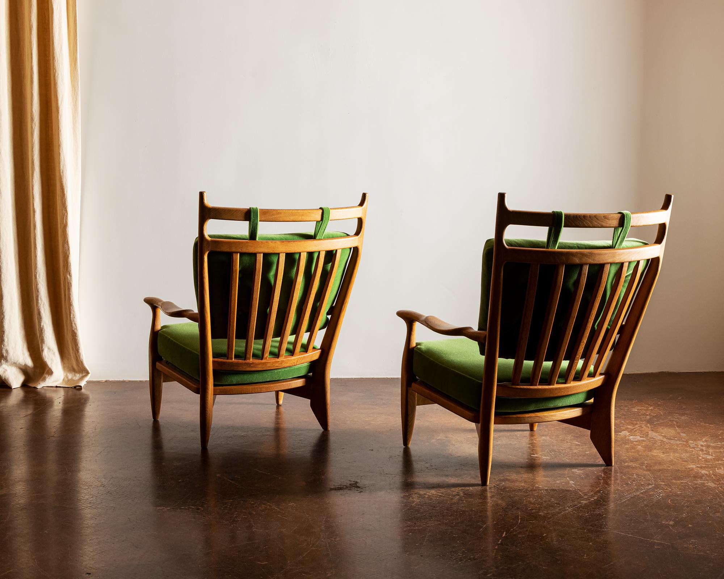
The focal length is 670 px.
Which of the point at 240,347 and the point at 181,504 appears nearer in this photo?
the point at 181,504

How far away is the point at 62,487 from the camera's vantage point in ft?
7.75

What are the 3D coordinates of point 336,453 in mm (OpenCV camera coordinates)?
(-106, 682, 2783)

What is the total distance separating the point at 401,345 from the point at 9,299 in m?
2.22

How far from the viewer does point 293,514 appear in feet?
7.22

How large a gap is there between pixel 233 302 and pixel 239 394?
0.86 m

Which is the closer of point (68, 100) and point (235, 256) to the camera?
point (235, 256)

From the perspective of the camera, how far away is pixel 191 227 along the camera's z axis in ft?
12.6

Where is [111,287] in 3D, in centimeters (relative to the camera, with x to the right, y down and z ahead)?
(-143, -1, 382)

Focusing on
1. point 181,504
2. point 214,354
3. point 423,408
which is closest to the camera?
point 181,504

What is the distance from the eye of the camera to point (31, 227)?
3.53m

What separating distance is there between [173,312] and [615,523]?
184 centimetres

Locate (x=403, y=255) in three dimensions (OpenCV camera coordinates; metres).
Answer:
(0.25, -0.21, 4.08)

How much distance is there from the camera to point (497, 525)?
2.15 m

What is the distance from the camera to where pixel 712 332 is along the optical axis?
4.25 metres

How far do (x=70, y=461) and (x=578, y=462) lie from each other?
2.01 m

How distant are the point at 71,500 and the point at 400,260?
7.76ft

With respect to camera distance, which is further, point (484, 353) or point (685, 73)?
point (685, 73)

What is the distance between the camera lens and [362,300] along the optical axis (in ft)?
13.4

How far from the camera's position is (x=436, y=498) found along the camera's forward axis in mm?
2359

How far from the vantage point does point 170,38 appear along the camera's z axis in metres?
3.70

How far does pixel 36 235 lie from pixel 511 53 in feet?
9.47

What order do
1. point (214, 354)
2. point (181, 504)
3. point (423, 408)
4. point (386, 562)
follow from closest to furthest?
point (386, 562) → point (181, 504) → point (214, 354) → point (423, 408)
